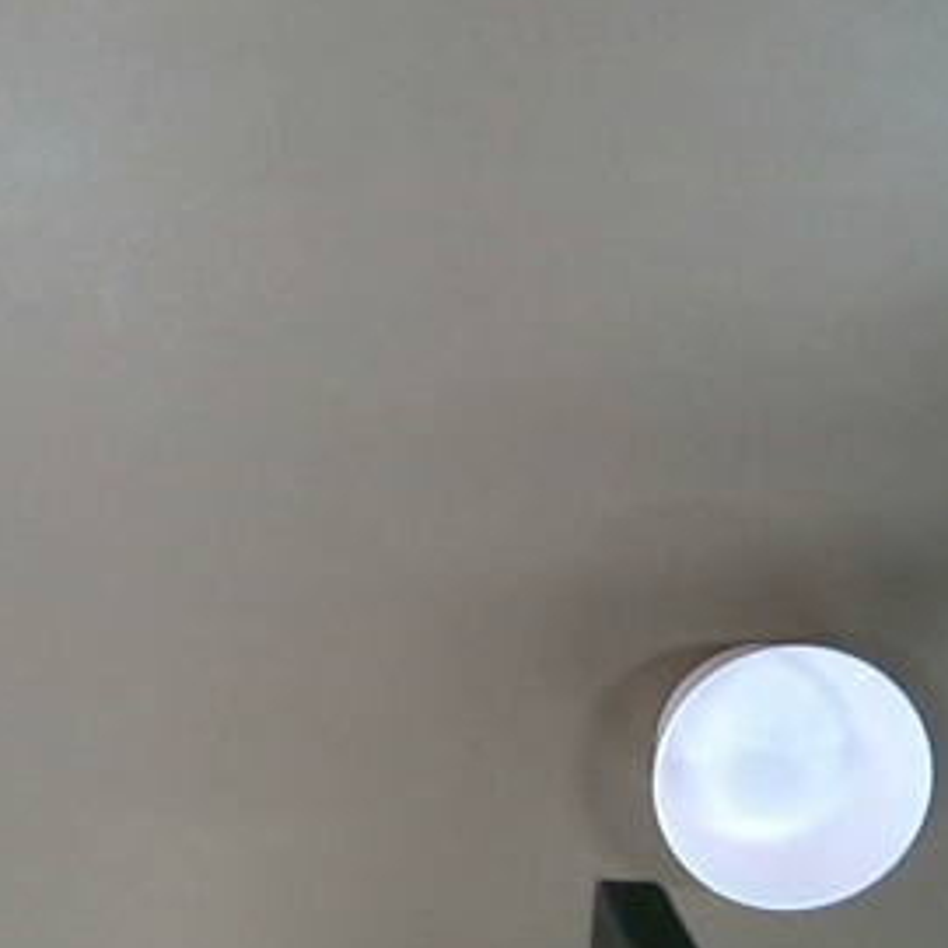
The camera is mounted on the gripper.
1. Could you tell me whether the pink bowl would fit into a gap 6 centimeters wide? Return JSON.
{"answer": false}
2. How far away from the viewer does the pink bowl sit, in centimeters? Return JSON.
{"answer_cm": 62.4}
